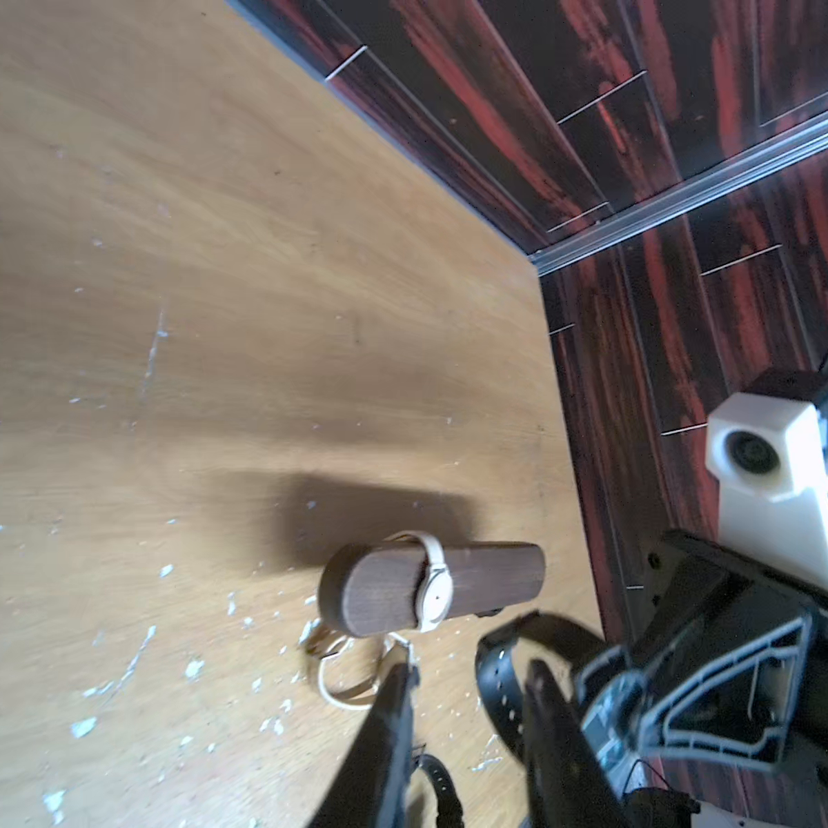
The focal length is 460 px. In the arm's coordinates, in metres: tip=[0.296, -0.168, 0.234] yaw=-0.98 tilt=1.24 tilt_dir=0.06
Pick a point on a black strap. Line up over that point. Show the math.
Black strap: at (446, 795)
Where the gripper would land: (461, 682)
Gap right in the image ≈ 0.274 m (measured in the arm's xy plane; from this camera angle, the point appears left of the landing spot)
Gap up in the image ≈ -0.073 m
Image right, in the arm's axes = (cos(yaw), sin(yaw)) = (cos(-0.98), sin(-0.98)) = (0.557, -0.830)
Image up, in the arm's axes = (-sin(yaw), cos(yaw)) = (0.830, 0.557)
Move = gap right × image right + gap up × image up = 0.274 × (0.557, -0.830) + (-0.073) × (0.830, 0.557) = (0.092, -0.268) m
Goal = tip + move = (0.296, -0.168) + (0.092, -0.268) = (0.388, -0.436) m
Distance to move = √(0.092² + (-0.268)²) = 0.283 m
Lined up before moving (within 0.02 m)? 0.283 ≥ 0.02, so no
